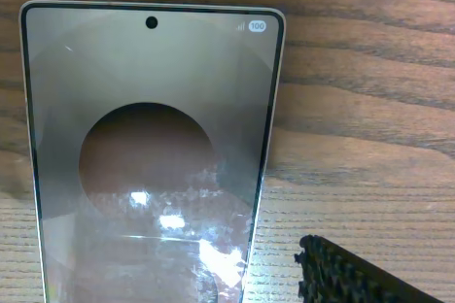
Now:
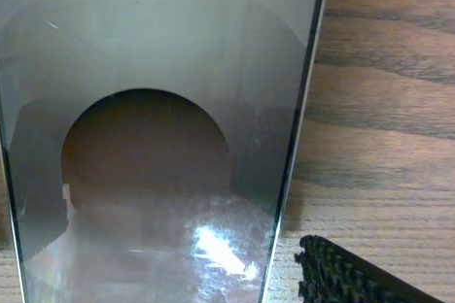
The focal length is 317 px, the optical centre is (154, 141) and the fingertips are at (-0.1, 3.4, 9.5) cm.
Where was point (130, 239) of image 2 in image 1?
[133, 226]
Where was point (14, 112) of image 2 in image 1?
[43, 119]
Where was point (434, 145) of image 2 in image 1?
[384, 149]
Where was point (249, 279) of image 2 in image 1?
[234, 262]
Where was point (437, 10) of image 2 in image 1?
[377, 41]
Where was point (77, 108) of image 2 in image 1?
[93, 117]
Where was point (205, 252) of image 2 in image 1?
[197, 238]
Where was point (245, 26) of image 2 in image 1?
[225, 55]
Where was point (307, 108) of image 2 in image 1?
[277, 118]
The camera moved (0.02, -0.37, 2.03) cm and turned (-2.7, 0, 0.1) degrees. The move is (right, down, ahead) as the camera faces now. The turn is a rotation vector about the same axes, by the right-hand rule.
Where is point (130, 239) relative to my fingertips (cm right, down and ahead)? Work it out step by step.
In image 1: (133, 226)
Lens distortion: small
With the camera's turn undone = (133, 226) rotated by (2.7, 0, -0.1) degrees = (133, 210)
Parallax in y = 210 - 239 = -29 px
Pixels from centre = 210 - 141 = 69 px
Depth = (focal length × move down - pixels from centre × move ahead) / parallax = (317 × (-0.37) - 69 × 2.03) / (-29) = (-117.29 - 140.07) / (-29) = -257.36 / (-29) = 8.9 cm
Right of the camera = (x - centre x) × depth / focal length = (130 - 154) × 8.9 / 317 = -0.7 cm
Down from the camera = (y - centre y) × depth / focal length = (239 - 141) × 8.9 / 317 = 2.8 cm
Offset = (right, down, depth) - fingertips = (-0.7, 2.8, 8.9) - (-0.1, 3.4, 9.5) = (-0.6, -0.6, -0.6) cm
Is that point where the fingertips would close? yes
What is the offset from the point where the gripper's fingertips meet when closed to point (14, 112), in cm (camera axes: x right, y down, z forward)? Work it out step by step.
In image 1: (43, 119)
Lens distortion: small
With the camera's turn undone = (43, 119) rotated by (2.7, 0, -0.1) degrees = (42, 104)
Parallax in x = 42 - 14 = 28 px
Pixels from centre = 42 - 154 = -112 px
Depth = (focal length × move right - pixels from centre × move ahead) / parallax = (317 × 0.02 - (-112) × 2.03) / 28 = (6.34 - (-227.36)) / 28 = 233.7 / 28 = 8.3 cm
Right of the camera = (x - centre x) × depth / focal length = (14 - 154) × 8.3 / 317 = -3.7 cm
Down from the camera = (y - centre y) × depth / focal length = (112 - 141) × 8.3 / 317 = -0.8 cm
Offset = (right, down, depth) - fingertips = (-3.7, -0.8, 8.3) - (-0.1, 3.4, 9.5) = (-3.6, -4.2, -1.2) cm
Is that point where the fingertips would close? no
